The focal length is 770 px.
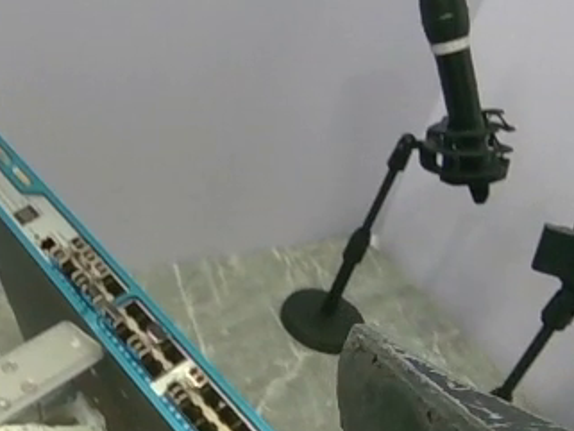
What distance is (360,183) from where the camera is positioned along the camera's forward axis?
115.4 centimetres

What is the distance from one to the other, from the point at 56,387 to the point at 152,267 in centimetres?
55.6

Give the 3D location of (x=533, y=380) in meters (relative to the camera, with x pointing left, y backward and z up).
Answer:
(-0.311, -1.058, -0.213)

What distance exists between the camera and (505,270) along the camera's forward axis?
3.534 feet

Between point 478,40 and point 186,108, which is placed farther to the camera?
point 478,40

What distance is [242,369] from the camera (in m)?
0.898

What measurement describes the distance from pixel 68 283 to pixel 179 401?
0.388 feet

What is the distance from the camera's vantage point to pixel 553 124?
1003 millimetres

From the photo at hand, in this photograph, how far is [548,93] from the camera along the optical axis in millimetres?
1004

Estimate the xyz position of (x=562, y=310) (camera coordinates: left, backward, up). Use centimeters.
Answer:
(-22.9, -70.5, -8.2)

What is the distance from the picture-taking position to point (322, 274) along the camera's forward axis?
1.106m

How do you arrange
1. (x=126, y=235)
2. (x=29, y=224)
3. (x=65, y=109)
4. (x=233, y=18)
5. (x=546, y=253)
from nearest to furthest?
(x=29, y=224) → (x=546, y=253) → (x=65, y=109) → (x=233, y=18) → (x=126, y=235)

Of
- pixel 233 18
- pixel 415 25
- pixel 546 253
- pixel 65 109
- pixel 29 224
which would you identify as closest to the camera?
pixel 29 224

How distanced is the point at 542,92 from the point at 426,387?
0.957 meters

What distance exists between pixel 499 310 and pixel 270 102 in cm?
41.9

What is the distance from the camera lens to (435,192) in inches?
45.48

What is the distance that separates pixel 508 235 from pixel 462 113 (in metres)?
0.297

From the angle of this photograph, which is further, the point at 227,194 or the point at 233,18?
the point at 227,194

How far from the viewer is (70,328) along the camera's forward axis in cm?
48.6

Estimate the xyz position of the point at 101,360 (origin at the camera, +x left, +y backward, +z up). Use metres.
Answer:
(0.125, -0.503, -0.097)

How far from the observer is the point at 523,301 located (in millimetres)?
1059

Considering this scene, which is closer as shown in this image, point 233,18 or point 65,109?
point 65,109

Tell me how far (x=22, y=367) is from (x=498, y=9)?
0.806 meters
